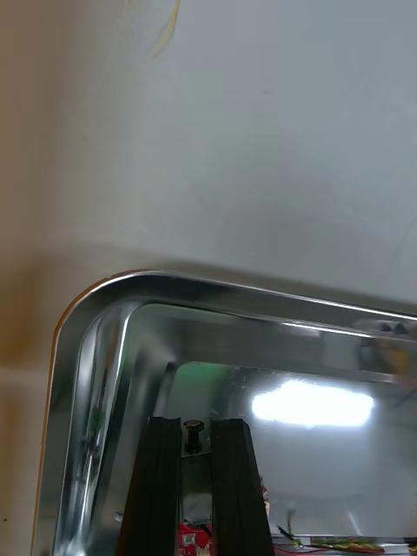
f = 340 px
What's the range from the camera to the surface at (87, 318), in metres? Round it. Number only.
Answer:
0.13
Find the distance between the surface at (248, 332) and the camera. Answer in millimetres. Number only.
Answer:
182
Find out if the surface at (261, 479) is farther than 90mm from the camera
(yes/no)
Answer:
yes
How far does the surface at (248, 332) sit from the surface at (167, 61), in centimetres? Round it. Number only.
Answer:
13
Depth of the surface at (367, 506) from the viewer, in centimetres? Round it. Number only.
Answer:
26
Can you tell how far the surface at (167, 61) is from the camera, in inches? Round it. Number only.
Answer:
5
